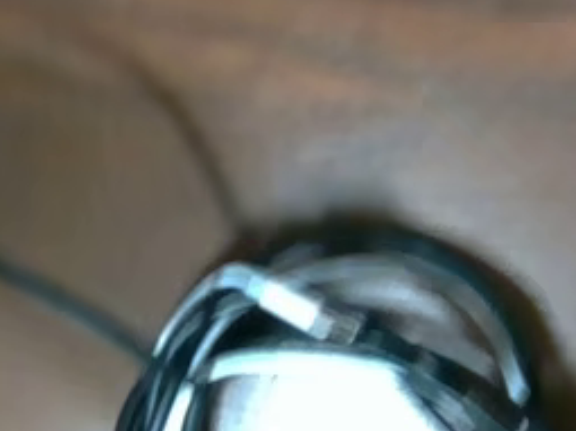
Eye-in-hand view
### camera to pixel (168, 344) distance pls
19.7 cm

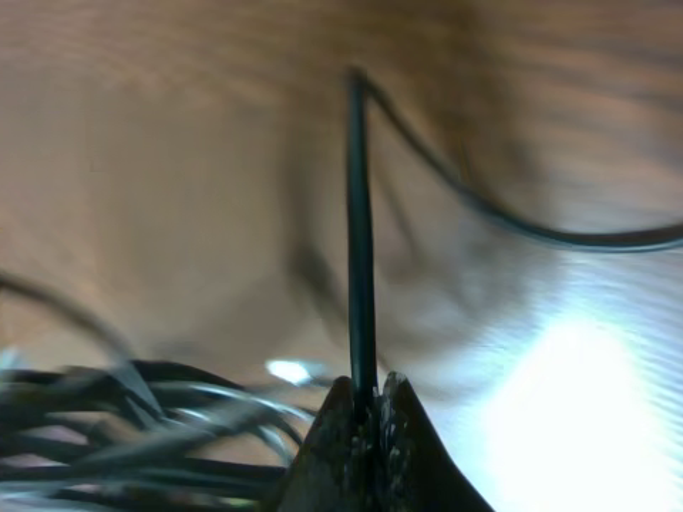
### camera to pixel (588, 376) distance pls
16.9 cm

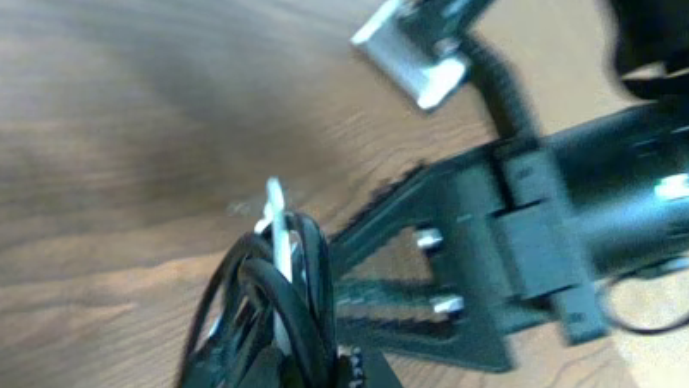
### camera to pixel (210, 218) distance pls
39.6 cm

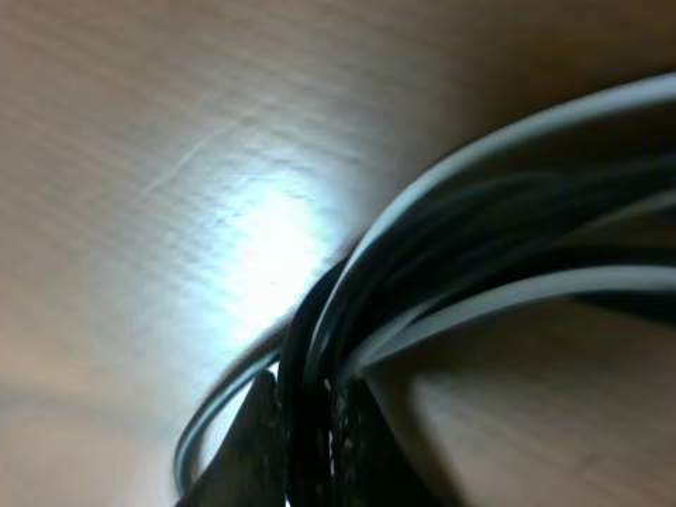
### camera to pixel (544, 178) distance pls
7.6 cm

